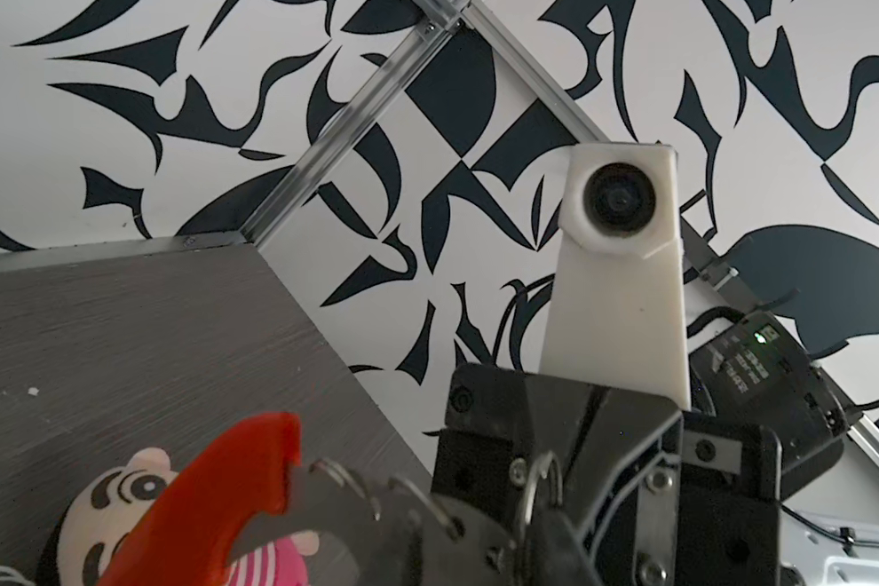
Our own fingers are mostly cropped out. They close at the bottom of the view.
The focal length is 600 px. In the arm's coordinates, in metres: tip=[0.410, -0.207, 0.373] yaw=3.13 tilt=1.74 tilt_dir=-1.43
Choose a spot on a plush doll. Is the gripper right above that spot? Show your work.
Plush doll: pixel (114, 502)
Going straight down, the gripper lands: below the picture
Gap right in the picture: about -0.038 m
Gap up in the picture: about 0.240 m
Picture right, in the arm's axes = (cos(yaw), sin(yaw)) = (cos(3.13), sin(3.13)) = (-1.000, 0.012)
Picture up, in the arm's axes = (-sin(yaw), cos(yaw)) = (-0.012, -1.000)
Move = gap right * picture right + gap up * picture up = -0.038 * (-1.000, 0.012) + 0.240 * (-0.012, -1.000) = (0.035, -0.240) m
New position = tip + move = (0.410, -0.207) + (0.035, -0.240) = (0.445, -0.447) m
Length of the move = sqrt(0.035^2 + (-0.240)^2) = 0.243 m
Lined up (within 0.02 m)? 0.243 >= 0.02, so no
